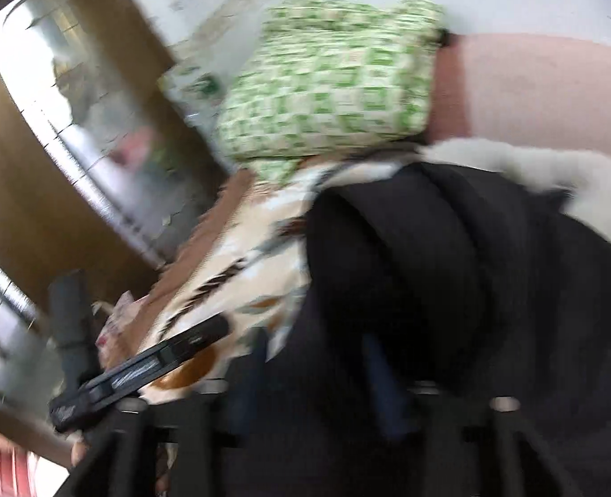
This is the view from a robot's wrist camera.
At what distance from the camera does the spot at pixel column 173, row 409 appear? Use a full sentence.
From the viewpoint of this photo, the spot at pixel column 173, row 409 is 6.1 cm away.
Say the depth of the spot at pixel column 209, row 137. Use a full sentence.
The distance between the camera and the spot at pixel column 209, row 137 comes out to 87.3 cm.
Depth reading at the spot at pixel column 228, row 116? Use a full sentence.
The spot at pixel column 228, row 116 lies at roughly 58.6 cm from the camera.
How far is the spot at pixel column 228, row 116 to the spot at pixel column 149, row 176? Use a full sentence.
From the spot at pixel column 228, row 116 to the spot at pixel column 149, row 176 it is 48.8 cm.
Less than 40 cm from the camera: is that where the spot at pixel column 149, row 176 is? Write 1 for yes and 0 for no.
0
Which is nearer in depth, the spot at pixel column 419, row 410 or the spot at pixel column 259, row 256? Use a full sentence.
Depth-wise, of the spot at pixel column 419, row 410 and the spot at pixel column 259, row 256, the nearer is the spot at pixel column 419, row 410.
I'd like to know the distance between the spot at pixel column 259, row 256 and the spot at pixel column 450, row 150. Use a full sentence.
The vector from the spot at pixel column 259, row 256 to the spot at pixel column 450, row 150 has a length of 34.3 cm.
